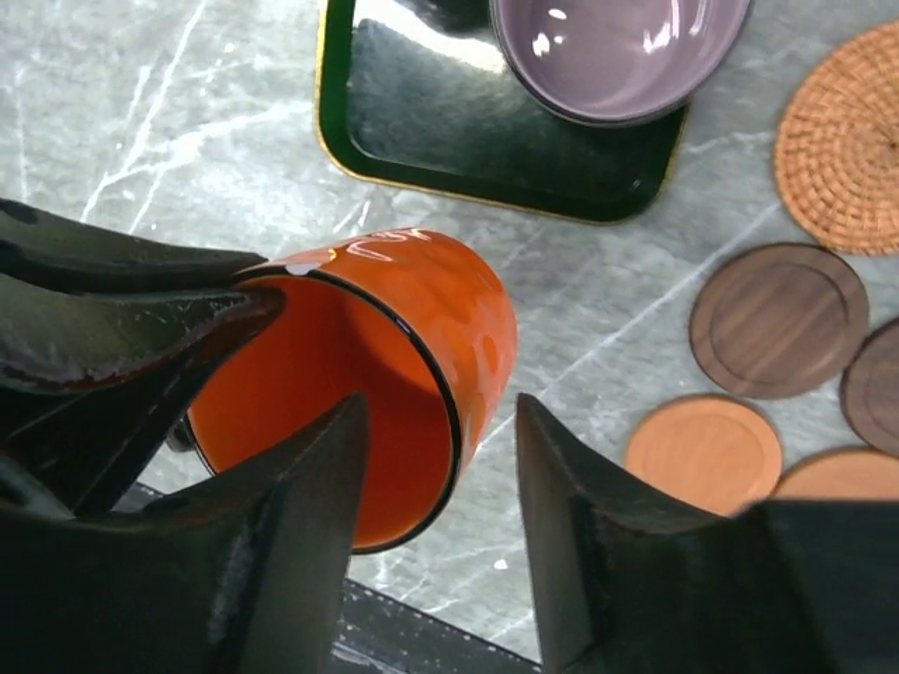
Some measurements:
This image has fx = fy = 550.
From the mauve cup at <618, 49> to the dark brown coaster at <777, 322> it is 16.5 cm.
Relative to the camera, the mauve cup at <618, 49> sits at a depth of 26.5 cm.
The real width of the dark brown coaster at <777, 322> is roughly 9.0 cm.
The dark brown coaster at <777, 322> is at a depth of 29.7 cm.
